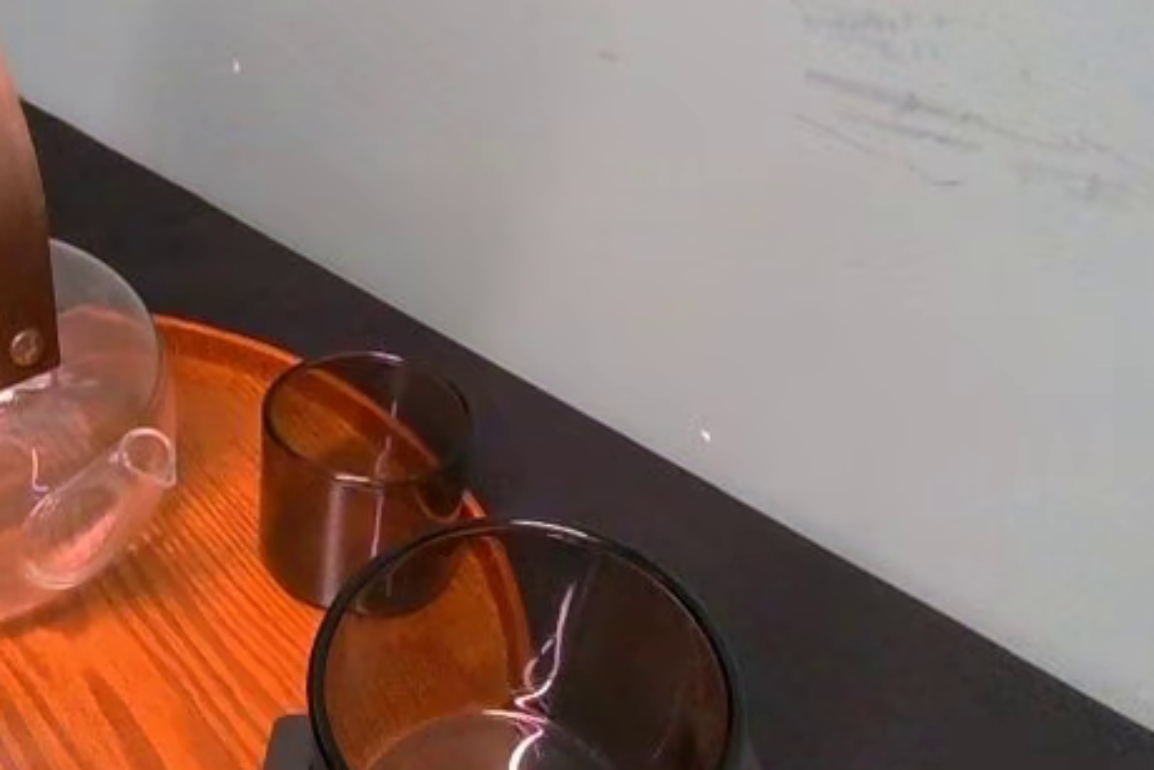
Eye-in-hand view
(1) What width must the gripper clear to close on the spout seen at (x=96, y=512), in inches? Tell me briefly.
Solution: Looks like 1.0 in.
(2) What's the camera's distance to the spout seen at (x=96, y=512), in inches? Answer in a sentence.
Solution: It's about 10.4 in away.
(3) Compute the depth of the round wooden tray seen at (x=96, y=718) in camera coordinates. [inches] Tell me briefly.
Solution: About 10.8 in.
